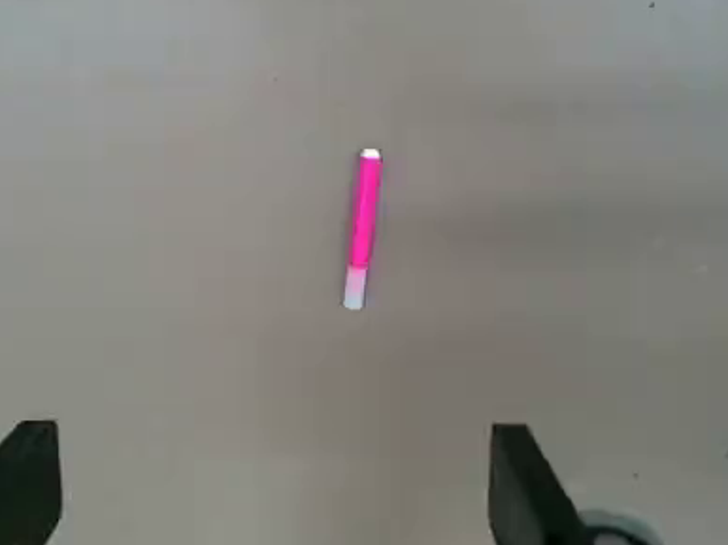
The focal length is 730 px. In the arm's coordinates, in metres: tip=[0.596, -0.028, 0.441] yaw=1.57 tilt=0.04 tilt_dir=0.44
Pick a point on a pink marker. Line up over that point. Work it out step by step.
Pink marker: at (372, 159)
Spot straight below the gripper: (307, 169)
Gap right in the picture ≈ 0.052 m
Gap up in the picture ≈ 0.009 m
Picture right, in the arm's axes = (cos(yaw), sin(yaw)) = (cos(1.57), sin(1.57)) = (0.001, 1.000)
Picture up, in the arm's axes = (-sin(yaw), cos(yaw)) = (-1.000, 0.001)
Move = gap right × picture right + gap up × picture up = 0.052 × (0.001, 1.000) + 0.009 × (-1.000, 0.001) = (-0.009, 0.052) m
Goal = tip + move = (0.596, -0.028) + (-0.009, 0.052) = (0.587, 0.024) m
Distance to move = √((-0.009)² + 0.052²) = 0.053 m
Lined up to begin with (within 0.02 m)? 0.053 ≥ 0.02, so no
